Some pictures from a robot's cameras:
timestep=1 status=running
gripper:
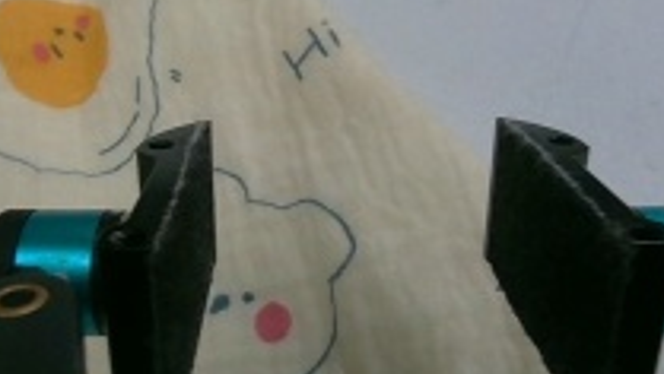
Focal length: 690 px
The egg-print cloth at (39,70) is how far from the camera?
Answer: I'd estimate 0.164 meters.
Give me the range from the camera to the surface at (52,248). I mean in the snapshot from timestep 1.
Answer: 0.073 meters or so.
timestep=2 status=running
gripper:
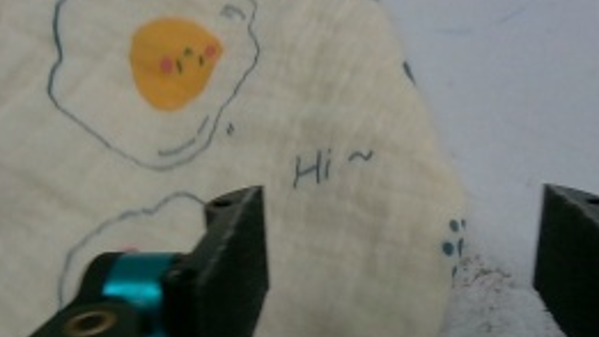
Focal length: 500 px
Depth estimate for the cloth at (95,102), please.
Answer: Around 0.184 meters.
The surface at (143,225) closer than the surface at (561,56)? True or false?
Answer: true
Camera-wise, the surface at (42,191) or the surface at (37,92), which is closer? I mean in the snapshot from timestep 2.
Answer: The closer one is the surface at (42,191).
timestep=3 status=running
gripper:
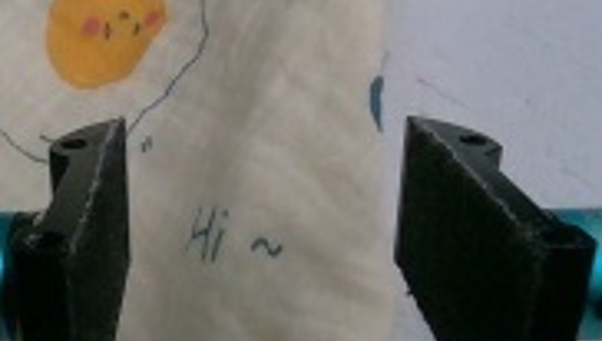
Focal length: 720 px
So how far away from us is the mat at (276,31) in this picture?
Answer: I'd say 0.172 meters.
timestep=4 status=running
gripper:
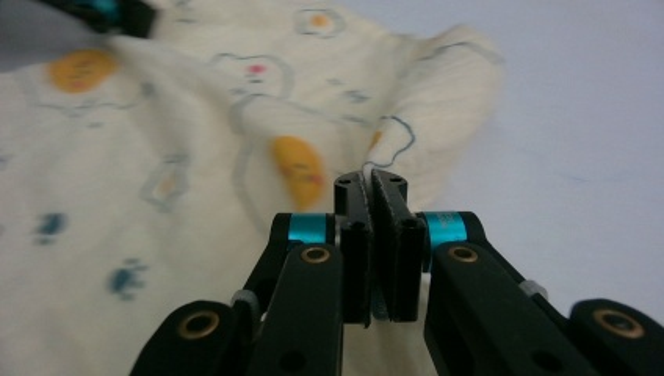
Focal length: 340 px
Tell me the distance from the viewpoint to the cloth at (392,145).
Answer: Roughly 0.147 meters from the viewpoint.
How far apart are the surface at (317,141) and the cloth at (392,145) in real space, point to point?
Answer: Approximately 0.040 meters.
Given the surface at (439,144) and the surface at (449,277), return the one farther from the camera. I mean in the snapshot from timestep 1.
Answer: Looks like the surface at (439,144).
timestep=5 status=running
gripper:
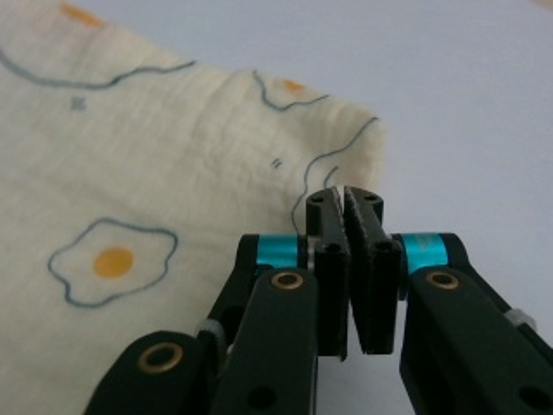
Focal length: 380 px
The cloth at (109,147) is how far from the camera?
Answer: Roughly 0.125 meters from the viewpoint.
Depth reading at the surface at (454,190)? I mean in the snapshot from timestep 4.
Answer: It's 0.166 meters away.
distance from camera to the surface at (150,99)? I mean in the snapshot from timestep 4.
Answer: It's 0.190 meters away.
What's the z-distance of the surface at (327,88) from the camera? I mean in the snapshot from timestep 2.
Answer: The surface at (327,88) sits about 0.172 meters away.
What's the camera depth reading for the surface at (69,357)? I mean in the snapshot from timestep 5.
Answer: 0.097 meters from the camera.
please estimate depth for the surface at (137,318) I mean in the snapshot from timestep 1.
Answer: Close to 0.069 meters.
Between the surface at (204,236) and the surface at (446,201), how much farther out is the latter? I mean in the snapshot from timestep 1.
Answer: Roughly 0.033 meters farther from the camera.
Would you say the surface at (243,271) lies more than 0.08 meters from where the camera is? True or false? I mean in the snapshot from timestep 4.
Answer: true
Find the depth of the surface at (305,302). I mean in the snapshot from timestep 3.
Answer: Somewhere near 0.123 meters.
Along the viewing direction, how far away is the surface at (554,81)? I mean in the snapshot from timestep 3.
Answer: 0.191 meters, roughly.
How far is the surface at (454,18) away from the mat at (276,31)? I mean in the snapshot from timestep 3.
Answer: That's roughly 0.055 meters.
